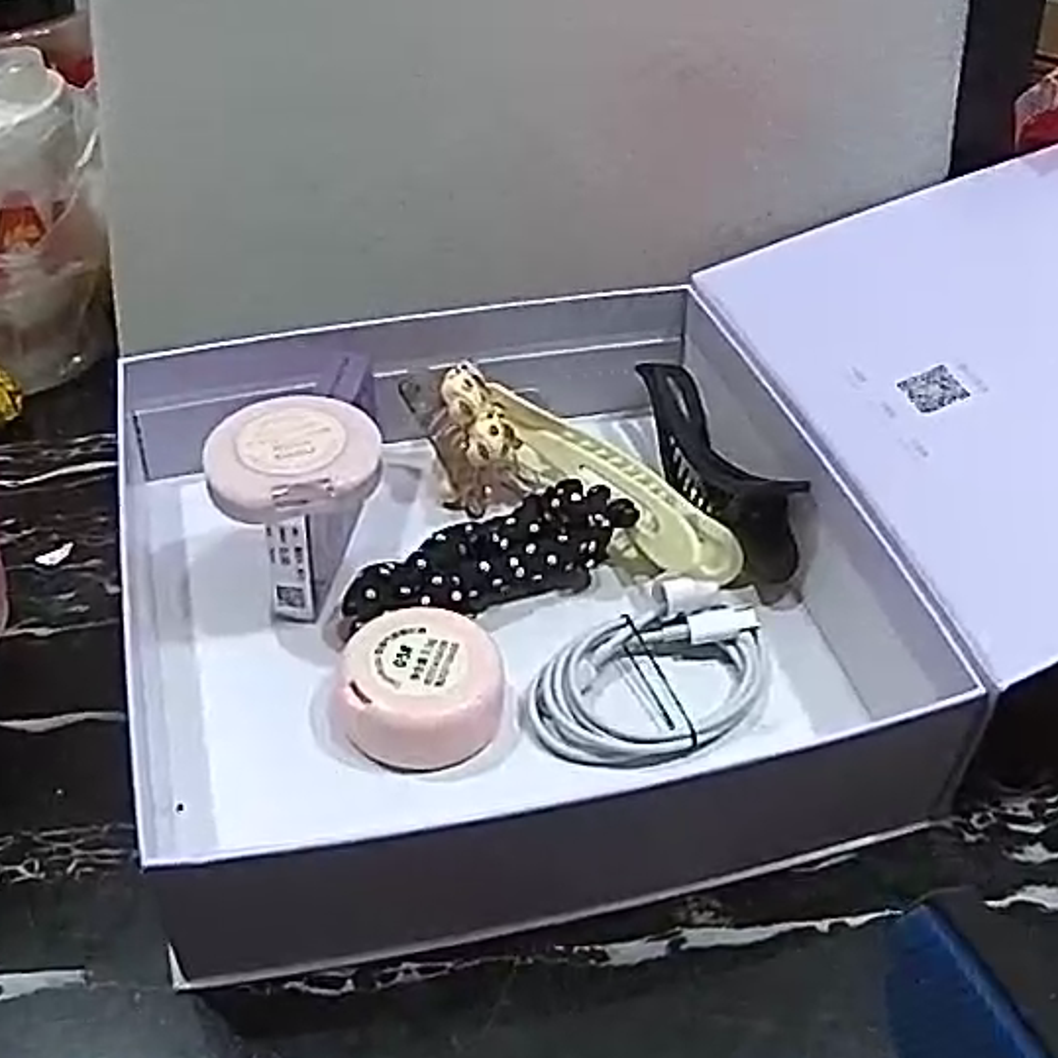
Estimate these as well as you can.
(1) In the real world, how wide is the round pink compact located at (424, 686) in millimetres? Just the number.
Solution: 48
